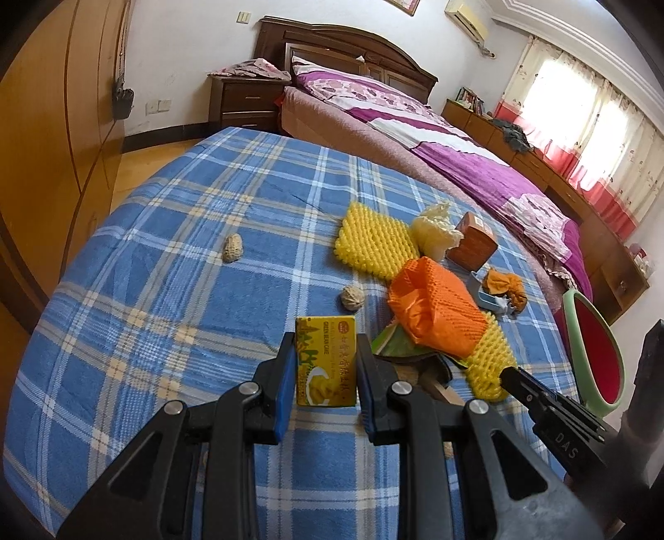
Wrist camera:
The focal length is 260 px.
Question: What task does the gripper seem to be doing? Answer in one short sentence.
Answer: It seems to be picking up or holding a small yellow box above a cluttered table.

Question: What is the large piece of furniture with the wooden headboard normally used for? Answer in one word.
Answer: Sleeping

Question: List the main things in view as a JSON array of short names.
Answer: ["black gripper", "yellow box", "blue plaid cloth", "walnuts", "yellow bumpy items", "crumpled orange item", "crumpled cream item", "brown box", "green-rimmed bin", "bed", "nightstand", "curtains", "air conditioner"]

Question: What's the z-distance of the spot at pixel column 414, row 335 from the camera in centimetres?
Answer: Approximately 13.5 cm

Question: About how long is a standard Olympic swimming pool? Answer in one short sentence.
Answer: A standard Olympic swimming pool is 50 metres long.

Question: Which one is closer up, the small yellow green-bean-cake box seen at column 326, row 360 or the blue plaid table seen at column 174, row 233?
Answer: The small yellow green-bean-cake box

